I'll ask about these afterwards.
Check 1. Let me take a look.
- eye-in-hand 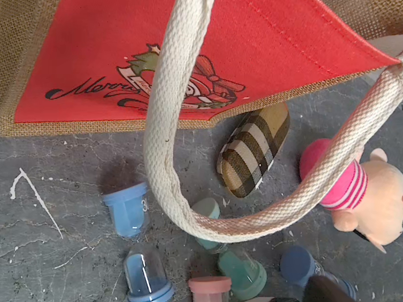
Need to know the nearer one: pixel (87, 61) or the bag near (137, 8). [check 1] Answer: The bag near (137, 8)
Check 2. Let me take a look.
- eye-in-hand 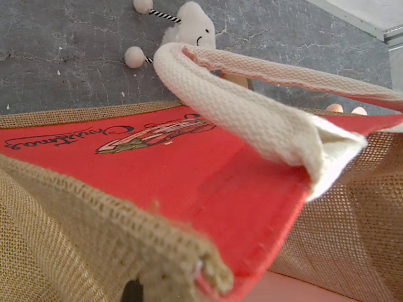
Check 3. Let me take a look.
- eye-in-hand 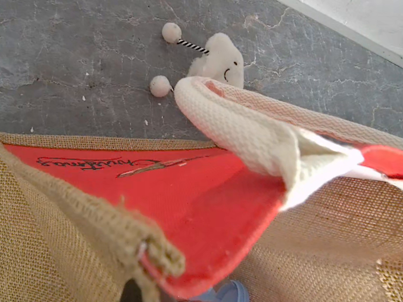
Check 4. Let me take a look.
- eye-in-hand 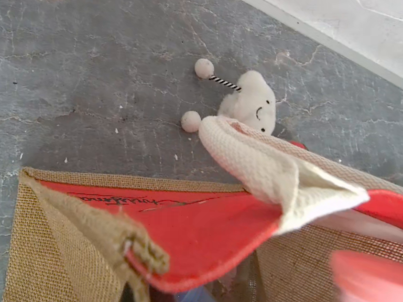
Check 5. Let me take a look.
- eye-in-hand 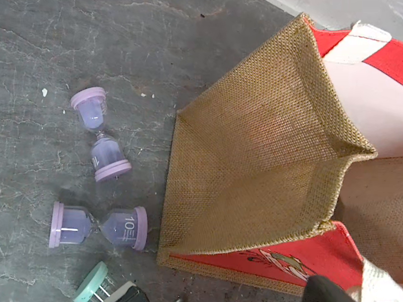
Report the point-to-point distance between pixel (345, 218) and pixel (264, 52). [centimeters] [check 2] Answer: 33.2 centimeters
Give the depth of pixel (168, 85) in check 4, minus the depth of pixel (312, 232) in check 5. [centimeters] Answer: 15.7 centimeters
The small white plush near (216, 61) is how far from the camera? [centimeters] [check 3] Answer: 35.7 centimeters
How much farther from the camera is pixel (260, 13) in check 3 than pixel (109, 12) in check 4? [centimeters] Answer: 14.2 centimeters
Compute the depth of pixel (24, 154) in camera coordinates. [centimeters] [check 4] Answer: 26.4 centimeters
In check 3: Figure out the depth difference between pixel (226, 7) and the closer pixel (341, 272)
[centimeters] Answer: 20.9 centimeters
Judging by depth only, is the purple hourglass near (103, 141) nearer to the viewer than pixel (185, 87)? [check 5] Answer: Yes
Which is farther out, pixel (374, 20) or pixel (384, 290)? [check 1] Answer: Pixel (384, 290)
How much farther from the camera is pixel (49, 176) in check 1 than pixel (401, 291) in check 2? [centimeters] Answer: 5.8 centimeters
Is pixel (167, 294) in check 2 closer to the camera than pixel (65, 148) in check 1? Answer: Yes
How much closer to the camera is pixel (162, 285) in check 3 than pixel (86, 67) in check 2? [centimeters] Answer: 23.3 centimeters
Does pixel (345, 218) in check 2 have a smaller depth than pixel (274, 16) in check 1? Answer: No
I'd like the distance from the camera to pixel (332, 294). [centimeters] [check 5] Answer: 9.8 centimeters
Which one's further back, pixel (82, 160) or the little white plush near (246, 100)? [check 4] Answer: The little white plush near (246, 100)
